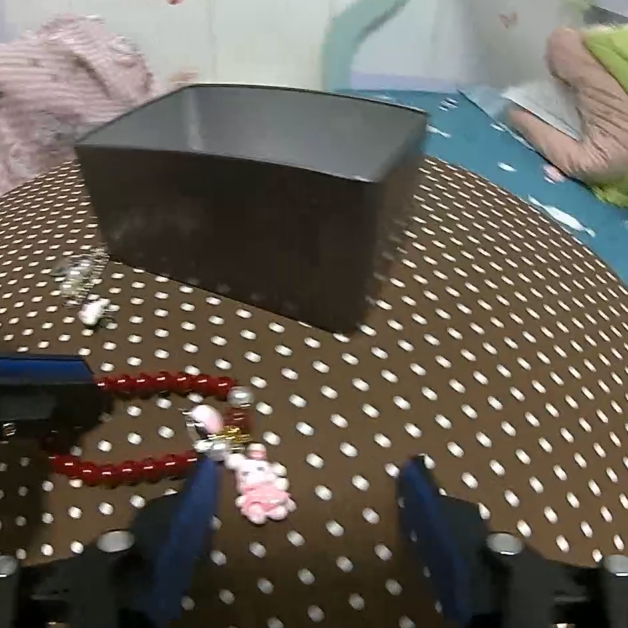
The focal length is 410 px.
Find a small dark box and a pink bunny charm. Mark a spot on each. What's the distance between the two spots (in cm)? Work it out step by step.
Small dark box: pixel (269, 198), depth ≈ 13.1 cm
Pink bunny charm: pixel (262, 499), depth ≈ 11.9 cm
Offset in the image plane ≈ 9.6 cm
Depth offset = 13.1 − 11.9 = 1.2 cm
Distance = √(offset in the image plane² + depth offset²) = √(9.6² + 1.2²) = 9.7 cm
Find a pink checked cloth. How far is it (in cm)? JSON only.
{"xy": [25, 117], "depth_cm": 56.4}
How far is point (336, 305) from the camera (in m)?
0.156
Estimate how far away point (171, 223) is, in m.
0.160
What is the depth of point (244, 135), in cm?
13.9
